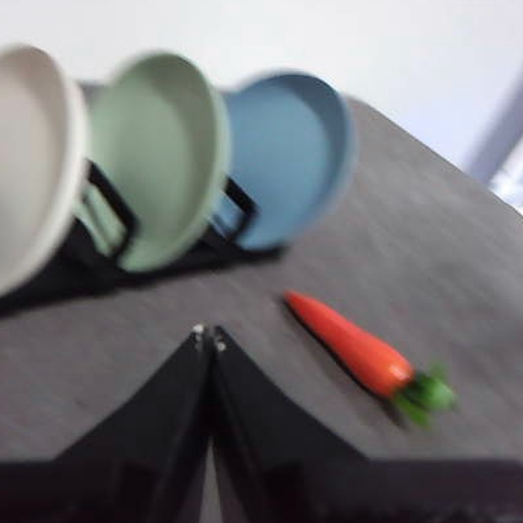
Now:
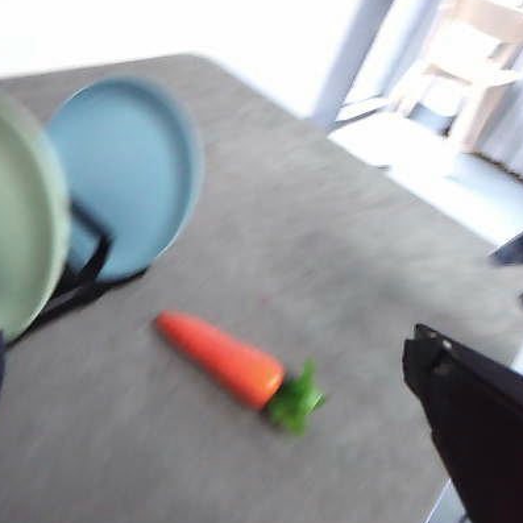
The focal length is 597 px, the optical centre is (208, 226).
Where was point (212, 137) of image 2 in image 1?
[358, 162]
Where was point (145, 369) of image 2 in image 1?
[270, 335]
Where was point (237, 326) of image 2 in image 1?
[365, 322]
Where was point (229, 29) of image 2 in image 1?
[386, 77]
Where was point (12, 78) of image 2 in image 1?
hidden
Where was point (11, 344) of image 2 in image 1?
[152, 284]
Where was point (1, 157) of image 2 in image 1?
[177, 110]
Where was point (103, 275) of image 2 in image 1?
[243, 243]
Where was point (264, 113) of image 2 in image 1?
[412, 152]
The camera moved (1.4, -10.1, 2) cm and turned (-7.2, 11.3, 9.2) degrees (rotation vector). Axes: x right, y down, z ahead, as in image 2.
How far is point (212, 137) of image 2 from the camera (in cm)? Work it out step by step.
Same point in image 1: (358, 162)
Lens distortion: small
Corrected for the turn = (358, 162) rotated by (7.2, -11.3, -9.2) degrees = (222, 74)
Disparity in y = 74 - 137 = -63 px
Pixels from centre = 74 - 226 = -152 px
Depth = (focal length * move down - pixels from centre * move ahead) / disparity = (597 * (-10.1) - (-152) * 2) / (-63) = (-6029.7 - (-304)) / (-63) = -5725.7 / (-63) = 90.9 cm
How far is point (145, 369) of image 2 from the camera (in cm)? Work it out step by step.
Same point in image 1: (270, 335)
Lens distortion: small
Corrected for the turn = (270, 335) rotated by (7.2, -11.3, -9.2) degrees = (163, 257)
Disparity in y = 257 - 369 = -112 px
Pixels from centre = 257 - 226 = 31 px
Depth = (focal length * move down - pixels from centre * move ahead) / disparity = (597 * (-10.1) - 31 * 2) / (-112) = (-6029.7 - 62) / (-112) = -6091.7 / (-112) = 54.4 cm
